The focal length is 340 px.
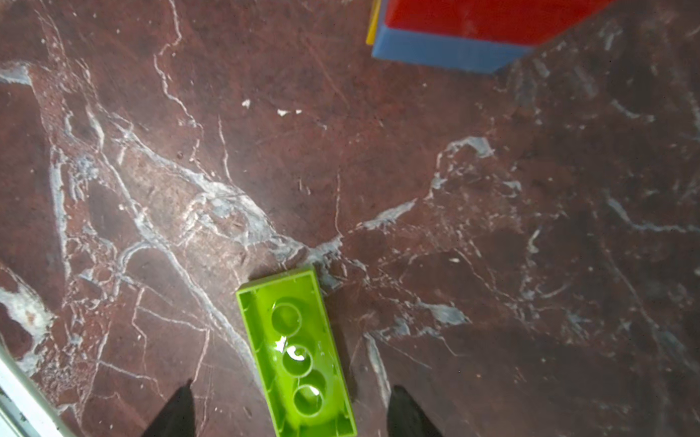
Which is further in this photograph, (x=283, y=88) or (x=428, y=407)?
(x=428, y=407)

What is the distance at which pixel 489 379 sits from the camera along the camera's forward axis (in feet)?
0.505

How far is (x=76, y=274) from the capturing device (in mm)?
136

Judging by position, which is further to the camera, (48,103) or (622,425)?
(622,425)

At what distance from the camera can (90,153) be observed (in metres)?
0.130

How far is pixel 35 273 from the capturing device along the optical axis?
0.134m

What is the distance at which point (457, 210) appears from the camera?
0.474 feet

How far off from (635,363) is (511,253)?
6.3 centimetres

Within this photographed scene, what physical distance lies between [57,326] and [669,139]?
262 millimetres

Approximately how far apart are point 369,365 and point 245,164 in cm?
9.6

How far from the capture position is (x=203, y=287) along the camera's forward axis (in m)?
0.141

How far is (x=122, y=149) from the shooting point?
0.131 m

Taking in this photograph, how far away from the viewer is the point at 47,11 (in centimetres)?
12.1

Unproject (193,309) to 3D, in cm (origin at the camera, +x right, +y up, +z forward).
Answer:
(-7.0, -3.8, 14.2)

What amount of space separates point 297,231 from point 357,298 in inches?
1.43

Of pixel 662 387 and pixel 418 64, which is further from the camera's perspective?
pixel 662 387

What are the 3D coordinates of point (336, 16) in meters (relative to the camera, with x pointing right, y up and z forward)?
(-0.006, 0.074, 0.132)
